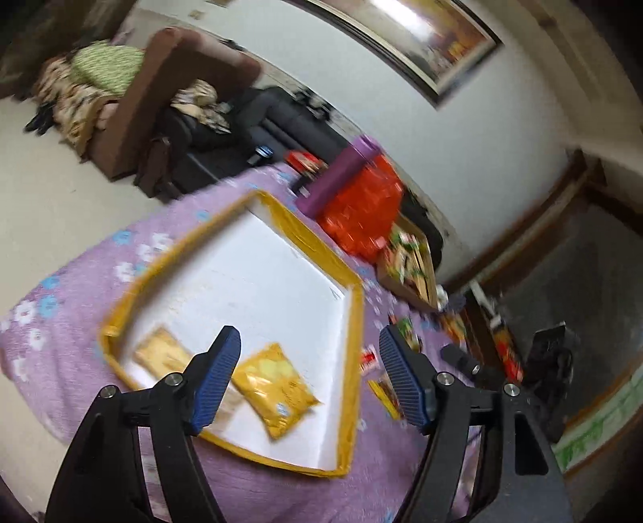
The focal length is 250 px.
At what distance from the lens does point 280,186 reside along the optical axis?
0.519 meters

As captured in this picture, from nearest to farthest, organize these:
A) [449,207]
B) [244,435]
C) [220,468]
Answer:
[220,468], [244,435], [449,207]

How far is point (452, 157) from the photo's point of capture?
60.57 inches

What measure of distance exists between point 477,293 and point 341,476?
164.7 centimetres

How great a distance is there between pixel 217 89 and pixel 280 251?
1.416m

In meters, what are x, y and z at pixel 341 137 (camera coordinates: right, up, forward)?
(0.225, 0.886, 1.563)

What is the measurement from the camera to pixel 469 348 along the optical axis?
1.189 meters

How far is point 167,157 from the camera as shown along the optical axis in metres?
1.050

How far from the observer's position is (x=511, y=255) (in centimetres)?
135.2

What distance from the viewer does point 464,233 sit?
181.2 centimetres

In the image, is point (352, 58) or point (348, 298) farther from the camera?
point (352, 58)

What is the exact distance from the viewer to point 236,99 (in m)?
1.380

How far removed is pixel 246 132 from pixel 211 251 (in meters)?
1.416

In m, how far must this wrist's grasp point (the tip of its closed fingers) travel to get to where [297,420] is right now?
0.115

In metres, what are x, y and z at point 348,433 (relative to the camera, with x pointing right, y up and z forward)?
(0.037, -0.162, 0.196)

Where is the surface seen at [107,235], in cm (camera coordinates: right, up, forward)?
(-94.4, 13.6, 87.0)

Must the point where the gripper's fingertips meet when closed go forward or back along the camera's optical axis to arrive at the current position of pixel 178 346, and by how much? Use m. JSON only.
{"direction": "forward", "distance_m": 0.038}

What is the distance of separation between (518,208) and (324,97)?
1.889 metres

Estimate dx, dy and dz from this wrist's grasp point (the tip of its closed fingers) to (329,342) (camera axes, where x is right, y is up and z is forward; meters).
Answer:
(0.027, -0.069, 0.188)

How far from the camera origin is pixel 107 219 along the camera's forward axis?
90.5 centimetres

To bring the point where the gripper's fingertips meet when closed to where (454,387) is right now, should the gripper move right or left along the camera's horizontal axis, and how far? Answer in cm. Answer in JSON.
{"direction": "right", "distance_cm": 4.9}

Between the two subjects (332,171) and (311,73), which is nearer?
(332,171)

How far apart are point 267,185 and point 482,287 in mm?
1702

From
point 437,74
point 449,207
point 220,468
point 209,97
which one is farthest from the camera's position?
point 449,207

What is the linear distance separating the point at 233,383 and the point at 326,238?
0.376 metres

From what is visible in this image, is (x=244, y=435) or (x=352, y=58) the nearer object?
(x=244, y=435)

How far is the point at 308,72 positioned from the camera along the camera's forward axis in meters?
1.421
